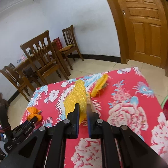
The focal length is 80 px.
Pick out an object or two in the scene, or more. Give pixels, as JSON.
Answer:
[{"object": "wooden door", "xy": [145, 32]}, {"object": "yellow foam net sheet", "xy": [76, 99]}]

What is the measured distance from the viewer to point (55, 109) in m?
0.276

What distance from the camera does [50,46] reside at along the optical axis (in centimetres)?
95.7

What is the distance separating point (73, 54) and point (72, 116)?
7.198ft

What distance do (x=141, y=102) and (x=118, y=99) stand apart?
79 mm

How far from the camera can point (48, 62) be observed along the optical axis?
1.026 meters

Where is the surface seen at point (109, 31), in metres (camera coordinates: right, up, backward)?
(0.432, 0.882, -1.081)

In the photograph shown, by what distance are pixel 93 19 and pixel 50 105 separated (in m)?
1.493

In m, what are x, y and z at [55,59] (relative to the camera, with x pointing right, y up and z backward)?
(-0.415, 0.365, -1.085)

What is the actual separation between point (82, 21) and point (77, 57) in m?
1.029

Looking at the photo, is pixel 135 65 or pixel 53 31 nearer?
pixel 135 65

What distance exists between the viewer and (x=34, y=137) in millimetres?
47

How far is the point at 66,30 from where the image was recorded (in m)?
1.568

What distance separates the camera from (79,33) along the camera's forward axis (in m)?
1.499

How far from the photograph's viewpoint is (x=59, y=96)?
12.94 inches

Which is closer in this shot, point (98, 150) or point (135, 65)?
point (98, 150)

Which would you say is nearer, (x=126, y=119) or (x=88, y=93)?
(x=126, y=119)

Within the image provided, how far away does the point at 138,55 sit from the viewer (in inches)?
44.55
